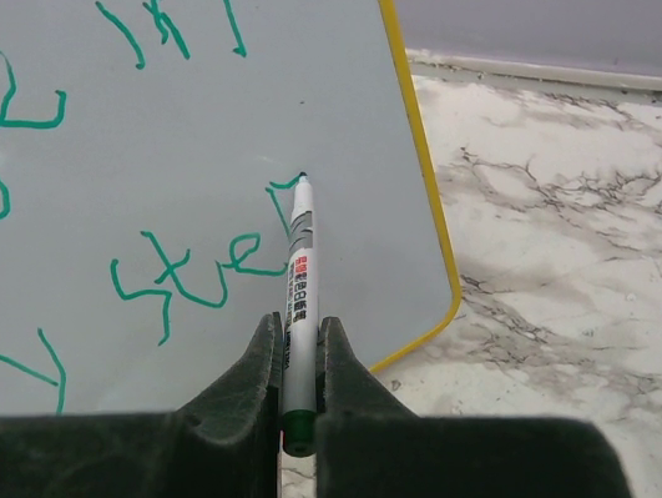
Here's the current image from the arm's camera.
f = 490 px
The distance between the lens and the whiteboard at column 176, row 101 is 7.3 inches.
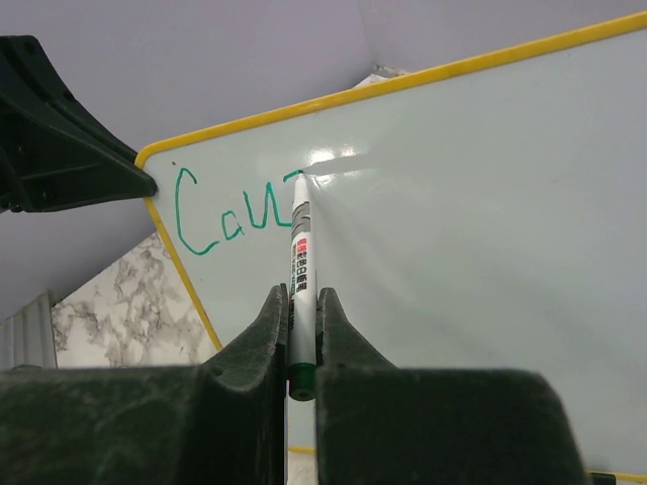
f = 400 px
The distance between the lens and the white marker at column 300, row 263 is 6.0 inches.
